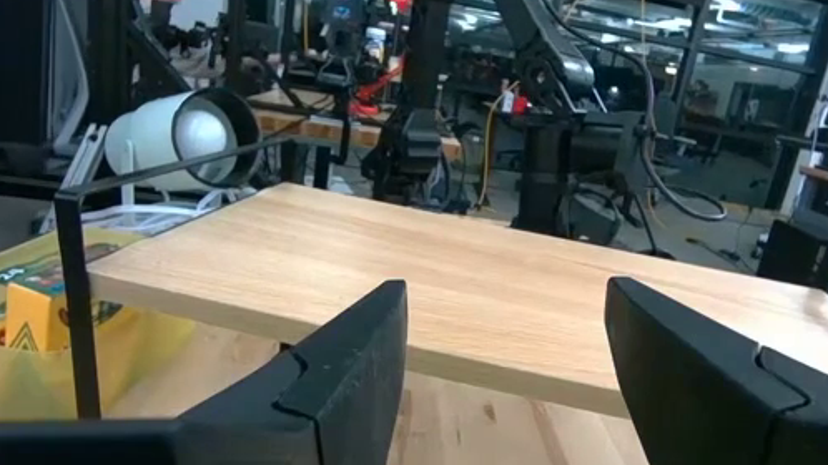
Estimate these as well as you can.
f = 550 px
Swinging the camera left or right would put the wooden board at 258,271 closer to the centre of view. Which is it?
left

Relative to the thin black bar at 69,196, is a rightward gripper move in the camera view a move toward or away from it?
away from

